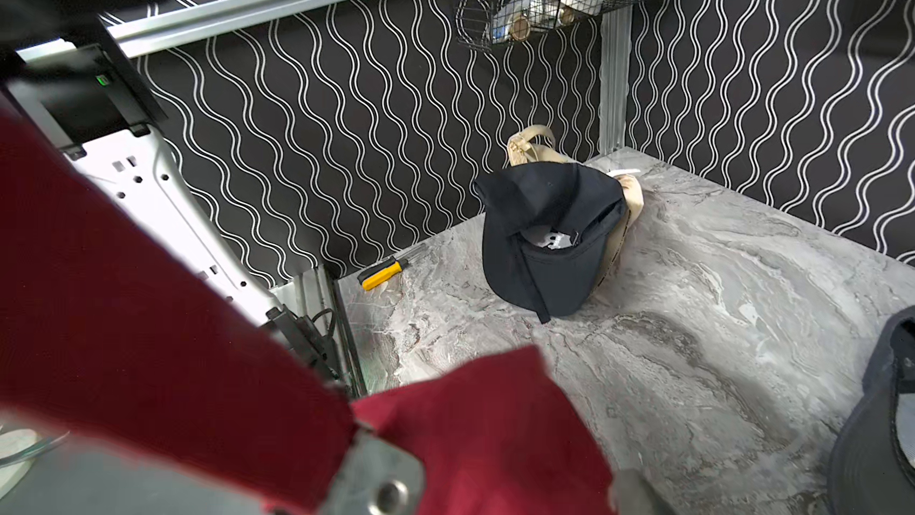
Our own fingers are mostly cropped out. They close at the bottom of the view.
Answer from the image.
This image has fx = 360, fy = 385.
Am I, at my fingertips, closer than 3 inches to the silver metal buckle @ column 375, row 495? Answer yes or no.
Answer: yes
